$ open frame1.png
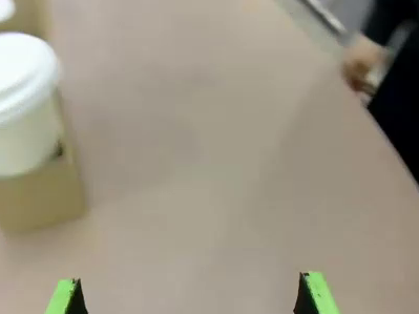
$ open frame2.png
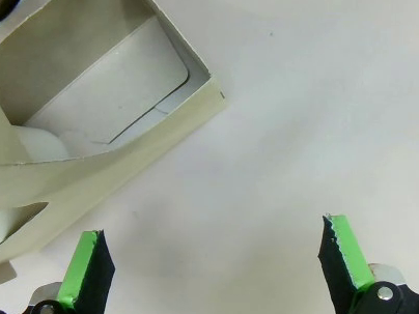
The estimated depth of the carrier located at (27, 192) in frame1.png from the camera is 30 cm.
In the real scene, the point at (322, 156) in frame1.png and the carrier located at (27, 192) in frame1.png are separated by 31 cm, point to point.
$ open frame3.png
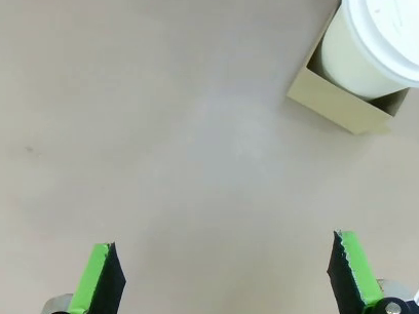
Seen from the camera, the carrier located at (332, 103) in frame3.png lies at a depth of 31 cm.
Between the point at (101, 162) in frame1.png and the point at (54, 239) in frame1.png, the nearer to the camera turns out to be the point at (54, 239) in frame1.png.
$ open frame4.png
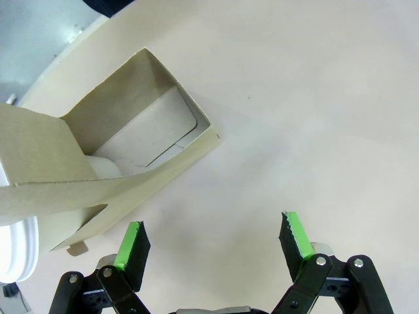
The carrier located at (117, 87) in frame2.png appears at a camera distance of 26 cm.
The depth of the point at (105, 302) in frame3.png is 12 cm.
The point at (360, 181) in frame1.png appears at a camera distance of 41 cm.
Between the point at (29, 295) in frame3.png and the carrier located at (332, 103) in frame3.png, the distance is 37 cm.
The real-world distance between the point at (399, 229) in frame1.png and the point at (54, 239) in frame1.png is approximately 36 cm.
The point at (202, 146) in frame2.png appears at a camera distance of 25 cm.
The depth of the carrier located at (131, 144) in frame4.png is 26 cm.
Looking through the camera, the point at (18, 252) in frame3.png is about 36 cm away.
